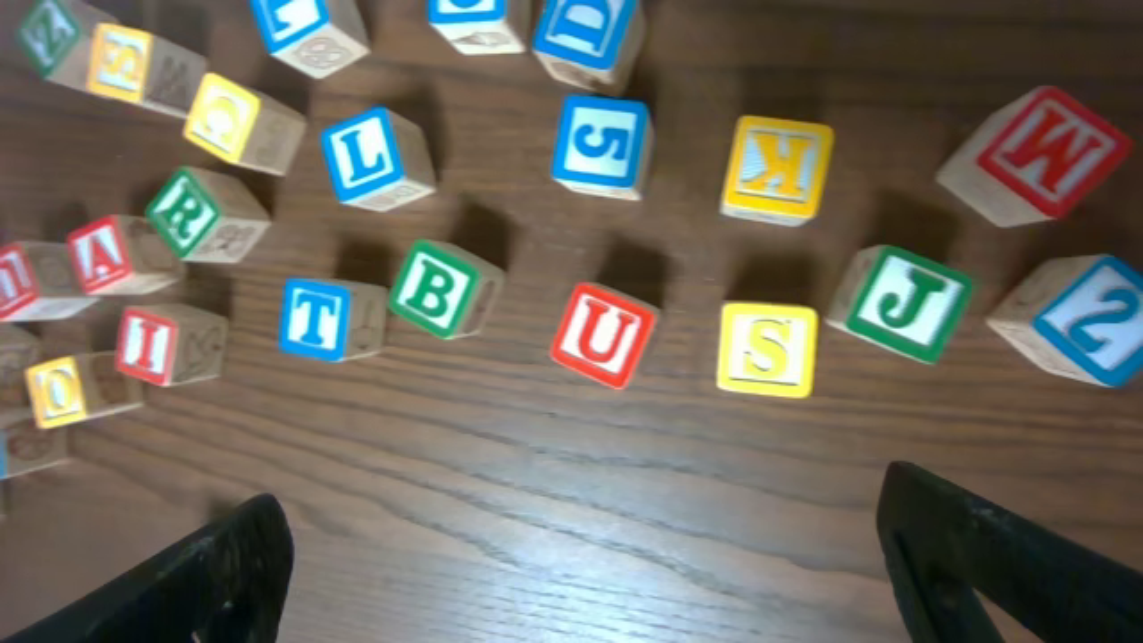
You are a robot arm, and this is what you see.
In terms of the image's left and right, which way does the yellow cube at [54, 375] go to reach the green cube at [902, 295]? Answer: right
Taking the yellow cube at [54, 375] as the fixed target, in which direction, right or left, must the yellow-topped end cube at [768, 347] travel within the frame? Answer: left
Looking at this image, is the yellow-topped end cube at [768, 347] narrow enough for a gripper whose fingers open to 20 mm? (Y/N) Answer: N
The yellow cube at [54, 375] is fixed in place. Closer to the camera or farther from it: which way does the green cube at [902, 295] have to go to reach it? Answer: farther
